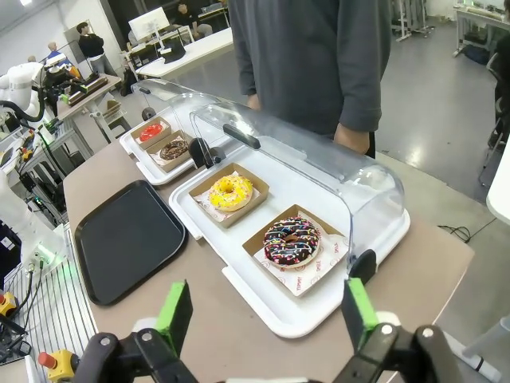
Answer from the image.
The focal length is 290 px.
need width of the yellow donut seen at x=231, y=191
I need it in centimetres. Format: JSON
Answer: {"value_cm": 9.1}
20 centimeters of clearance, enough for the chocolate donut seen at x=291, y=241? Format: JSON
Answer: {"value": true}
